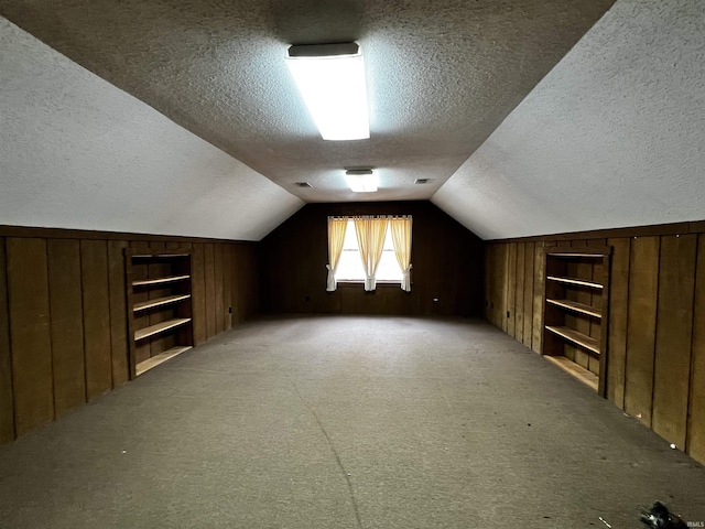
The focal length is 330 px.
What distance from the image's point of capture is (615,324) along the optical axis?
9.36 ft

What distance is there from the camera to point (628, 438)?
231cm

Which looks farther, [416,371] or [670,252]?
[416,371]

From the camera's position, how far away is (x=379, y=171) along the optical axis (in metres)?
3.91

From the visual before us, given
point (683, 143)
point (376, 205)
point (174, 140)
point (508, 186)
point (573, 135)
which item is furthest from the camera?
point (376, 205)

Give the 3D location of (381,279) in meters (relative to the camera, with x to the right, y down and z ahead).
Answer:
(0.61, 0.31, 6.84)

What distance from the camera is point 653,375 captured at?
2398mm

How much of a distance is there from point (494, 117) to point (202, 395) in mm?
3337

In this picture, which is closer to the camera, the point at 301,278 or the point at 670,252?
the point at 670,252

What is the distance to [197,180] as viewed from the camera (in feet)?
10.7

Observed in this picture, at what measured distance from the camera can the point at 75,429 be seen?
246 cm

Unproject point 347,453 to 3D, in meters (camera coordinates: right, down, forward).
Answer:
(-0.03, 1.24, 2.14)

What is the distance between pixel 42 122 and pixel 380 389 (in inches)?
120

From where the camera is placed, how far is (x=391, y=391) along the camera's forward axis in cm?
305

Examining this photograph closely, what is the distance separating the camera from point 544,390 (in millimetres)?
3076

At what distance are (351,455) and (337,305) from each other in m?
4.79

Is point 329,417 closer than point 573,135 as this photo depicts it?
No

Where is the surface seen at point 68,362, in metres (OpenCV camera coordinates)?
(-2.36, 0.81, 2.72)

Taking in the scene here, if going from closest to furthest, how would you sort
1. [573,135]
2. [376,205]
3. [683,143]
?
[683,143]
[573,135]
[376,205]

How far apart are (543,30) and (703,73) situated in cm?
63

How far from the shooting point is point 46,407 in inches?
99.3

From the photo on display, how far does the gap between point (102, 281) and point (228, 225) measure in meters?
2.11

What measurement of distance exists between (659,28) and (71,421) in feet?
13.7
